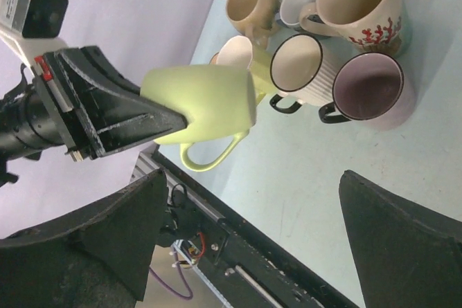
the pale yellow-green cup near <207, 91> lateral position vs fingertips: left: 4.3 cm
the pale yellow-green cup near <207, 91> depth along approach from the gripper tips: 13.1 cm
